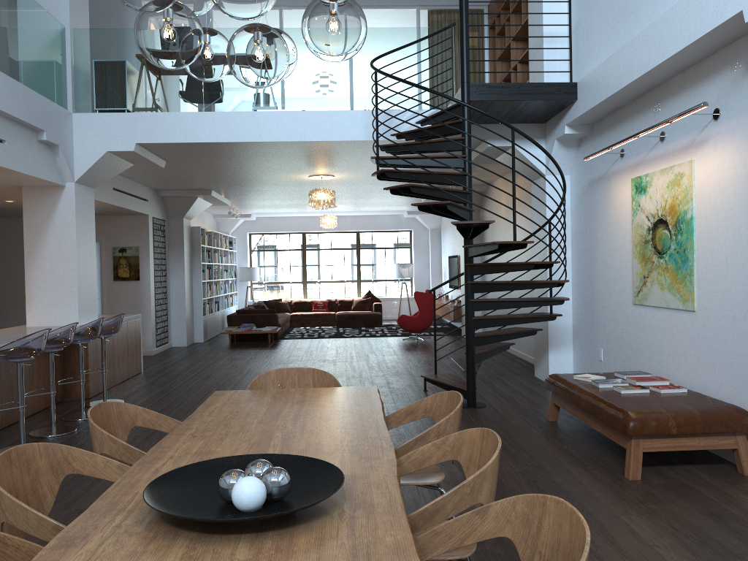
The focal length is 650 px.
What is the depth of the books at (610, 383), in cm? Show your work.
Edges: (592, 384), (626, 382)
Real size ≈ 28.2 cm
Size in pixels = √((626 - 592)² + (384 - 382)²) = 34 px
Depth = focal length · real size / size in pixels = 650 · 28.2 / 34 = 539.1 cm
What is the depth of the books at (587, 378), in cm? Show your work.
Edges: (573, 377), (606, 377)
Real size ≈ 28.4 cm
Size in pixels = 606 - 573 = 33 px
Depth = focal length · real size / size in pixels = 650 · 28.4 / 33 = 559.4 cm
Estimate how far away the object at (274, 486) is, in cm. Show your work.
Edges: (276, 466), (276, 501)
Real size ≈ 10.4 cm
Size in pixels = 501 - 466 = 35 px
Depth = focal length · real size / size in pixels = 650 · 10.4 / 35 = 193.1 cm
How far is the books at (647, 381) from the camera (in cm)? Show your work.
Edges: (627, 381), (669, 380)
Real size ≈ 35.2 cm
Size in pixels = √((669 - 627)² + (381 - 380)²) = 42 px
Depth = focal length · real size / size in pixels = 650 · 35.2 / 42 = 544.8 cm
